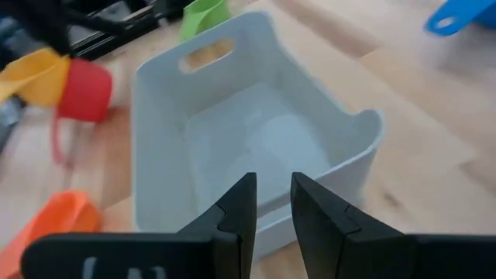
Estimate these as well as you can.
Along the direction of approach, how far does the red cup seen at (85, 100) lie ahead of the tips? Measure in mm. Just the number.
228
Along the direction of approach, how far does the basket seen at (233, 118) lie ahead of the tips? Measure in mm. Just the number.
170
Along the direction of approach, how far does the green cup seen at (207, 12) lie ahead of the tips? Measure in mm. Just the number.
344
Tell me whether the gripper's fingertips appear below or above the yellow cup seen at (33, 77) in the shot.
below
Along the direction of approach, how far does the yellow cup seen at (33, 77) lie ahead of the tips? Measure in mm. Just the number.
191
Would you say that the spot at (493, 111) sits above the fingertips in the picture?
yes
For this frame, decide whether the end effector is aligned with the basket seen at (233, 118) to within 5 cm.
yes
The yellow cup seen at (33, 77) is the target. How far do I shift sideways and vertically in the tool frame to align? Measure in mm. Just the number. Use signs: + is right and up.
-259, 26
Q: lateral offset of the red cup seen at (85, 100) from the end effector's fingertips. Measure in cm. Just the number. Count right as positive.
-23
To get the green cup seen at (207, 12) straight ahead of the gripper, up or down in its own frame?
up
